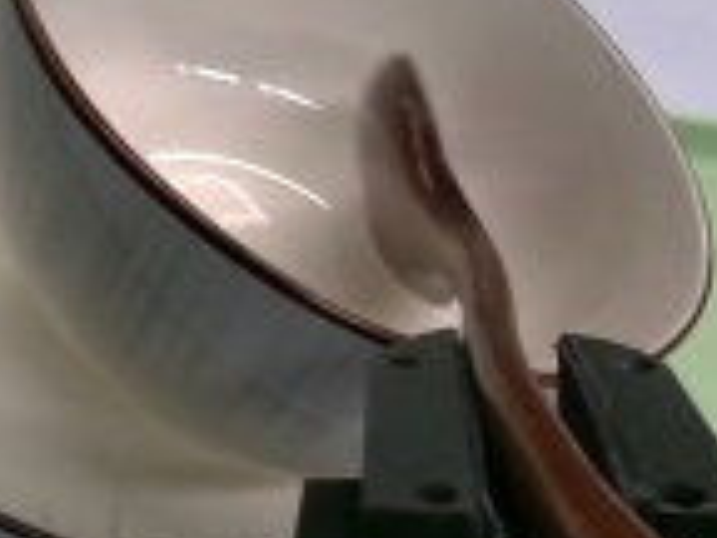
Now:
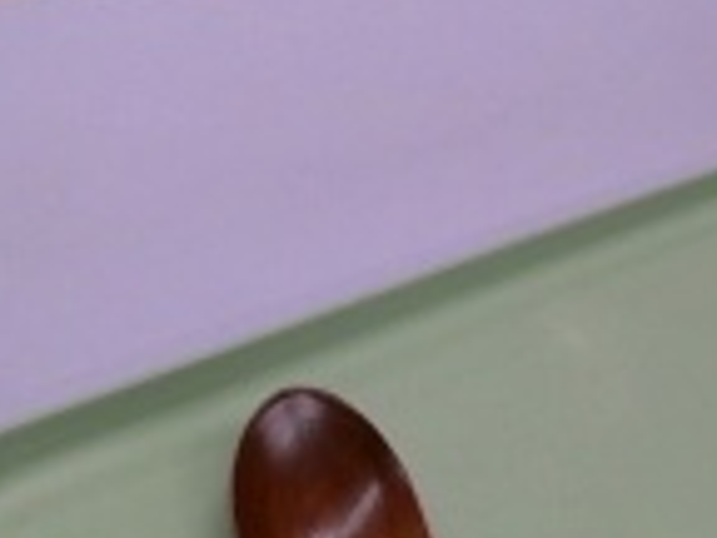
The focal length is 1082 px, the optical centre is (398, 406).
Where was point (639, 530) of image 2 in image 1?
out of view
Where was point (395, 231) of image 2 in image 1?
out of view
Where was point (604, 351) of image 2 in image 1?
out of view
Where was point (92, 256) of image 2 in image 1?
hidden
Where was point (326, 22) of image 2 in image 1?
out of view
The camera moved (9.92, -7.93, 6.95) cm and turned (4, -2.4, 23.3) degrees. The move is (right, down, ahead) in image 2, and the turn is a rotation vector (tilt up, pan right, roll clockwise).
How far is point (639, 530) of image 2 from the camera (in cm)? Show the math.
Same point in image 1: out of view, so can't triangulate
Depth ≈ 25.9 cm
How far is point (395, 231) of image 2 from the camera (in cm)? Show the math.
Same point in image 1: out of view, so can't triangulate
Depth ≈ 34.2 cm
